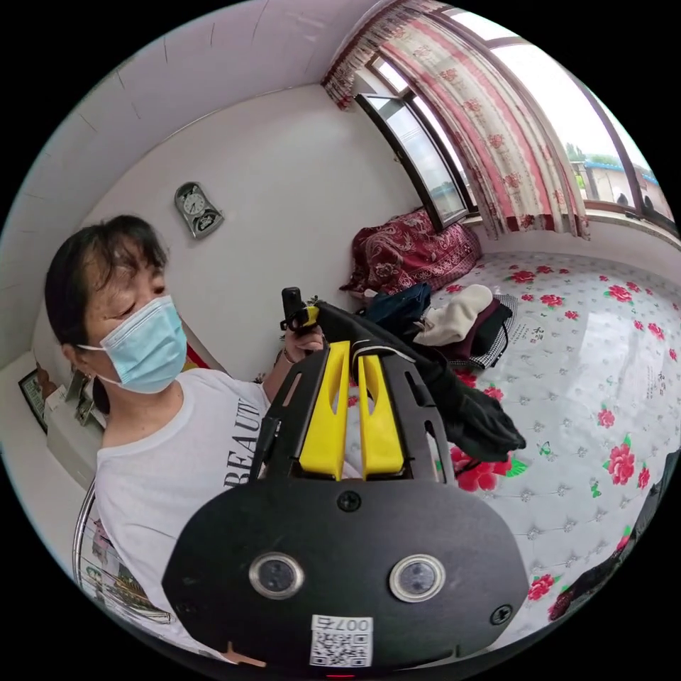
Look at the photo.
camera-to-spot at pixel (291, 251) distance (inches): 51.8
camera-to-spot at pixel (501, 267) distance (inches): 42.1
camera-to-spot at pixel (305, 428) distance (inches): 2.7
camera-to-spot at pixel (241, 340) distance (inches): 53.5
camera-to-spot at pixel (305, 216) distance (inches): 49.9
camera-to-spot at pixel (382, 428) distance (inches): 2.7
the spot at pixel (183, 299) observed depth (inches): 43.9
